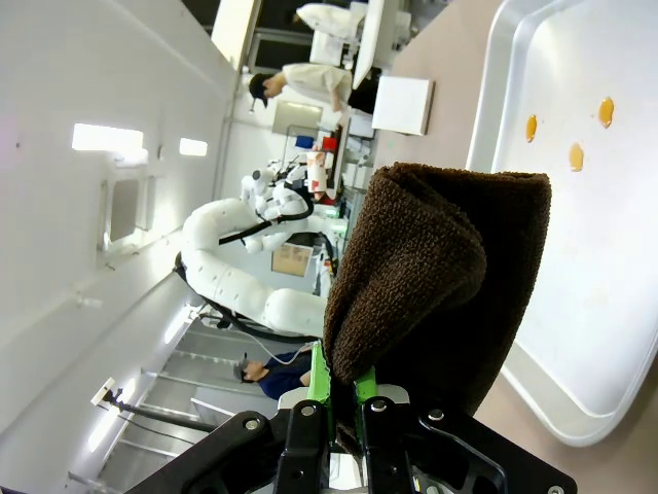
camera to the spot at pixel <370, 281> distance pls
11.7 cm
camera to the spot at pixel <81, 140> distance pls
205.4 cm
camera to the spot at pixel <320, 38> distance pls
465.5 cm
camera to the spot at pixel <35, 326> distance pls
175.8 cm
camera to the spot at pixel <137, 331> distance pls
337.1 cm
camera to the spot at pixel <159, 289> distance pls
392.1 cm
